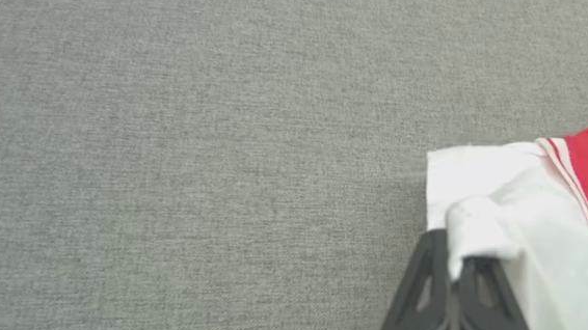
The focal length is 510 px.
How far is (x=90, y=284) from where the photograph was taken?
179mm

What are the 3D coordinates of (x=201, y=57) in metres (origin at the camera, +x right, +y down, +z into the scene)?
(-0.037, -0.045, 0.236)

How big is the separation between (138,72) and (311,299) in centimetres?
11.8

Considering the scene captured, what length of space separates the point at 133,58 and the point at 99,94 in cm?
2.2

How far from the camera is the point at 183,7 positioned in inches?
9.98

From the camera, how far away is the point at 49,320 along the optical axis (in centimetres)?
17.3

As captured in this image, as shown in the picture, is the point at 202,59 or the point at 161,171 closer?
the point at 161,171

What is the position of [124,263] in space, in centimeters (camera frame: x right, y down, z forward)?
(-5.4, 3.3, 18.3)

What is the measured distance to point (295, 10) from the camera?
259 millimetres

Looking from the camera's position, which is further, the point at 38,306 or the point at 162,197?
the point at 162,197

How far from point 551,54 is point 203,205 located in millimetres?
198

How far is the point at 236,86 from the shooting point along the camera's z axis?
0.227 meters

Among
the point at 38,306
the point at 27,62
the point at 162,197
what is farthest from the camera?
the point at 27,62

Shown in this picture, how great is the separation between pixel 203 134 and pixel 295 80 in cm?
4.7

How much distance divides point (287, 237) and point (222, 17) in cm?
11.5

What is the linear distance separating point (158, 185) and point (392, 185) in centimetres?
8.6

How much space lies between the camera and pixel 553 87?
0.245m

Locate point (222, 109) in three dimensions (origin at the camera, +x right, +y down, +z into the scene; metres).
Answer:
(-0.027, -0.022, 0.220)

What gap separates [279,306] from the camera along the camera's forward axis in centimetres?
17.6

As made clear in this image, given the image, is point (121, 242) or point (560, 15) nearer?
point (121, 242)

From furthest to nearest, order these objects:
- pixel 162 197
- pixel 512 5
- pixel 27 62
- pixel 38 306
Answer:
1. pixel 512 5
2. pixel 27 62
3. pixel 162 197
4. pixel 38 306

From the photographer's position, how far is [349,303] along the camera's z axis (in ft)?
0.580

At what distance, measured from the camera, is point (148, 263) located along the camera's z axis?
0.183m
